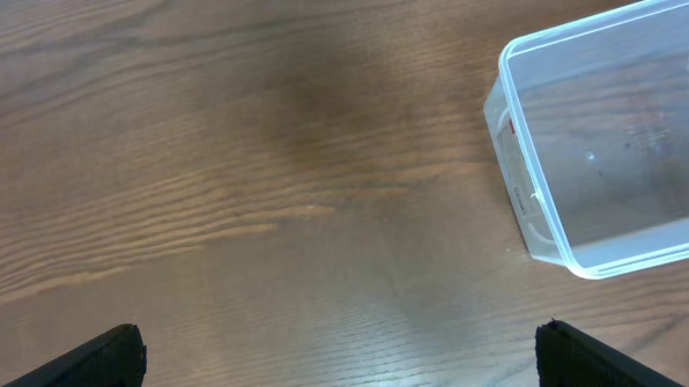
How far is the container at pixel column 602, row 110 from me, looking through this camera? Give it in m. ~0.37 m.
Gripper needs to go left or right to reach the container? Right.
